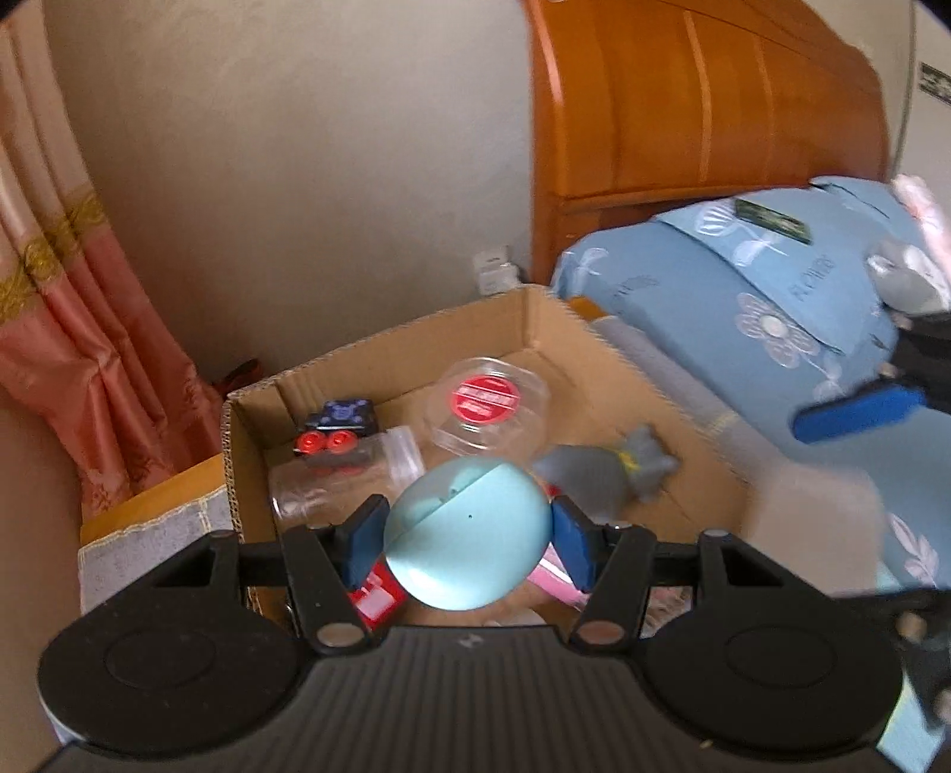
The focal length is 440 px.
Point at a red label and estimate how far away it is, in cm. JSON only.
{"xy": [483, 398], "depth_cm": 28.5}
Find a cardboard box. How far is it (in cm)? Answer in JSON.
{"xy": [602, 395], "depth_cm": 30.5}
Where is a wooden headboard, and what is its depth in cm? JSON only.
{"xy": [665, 103], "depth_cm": 62.1}
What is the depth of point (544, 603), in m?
0.23
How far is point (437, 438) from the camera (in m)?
0.28
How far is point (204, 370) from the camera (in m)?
0.82
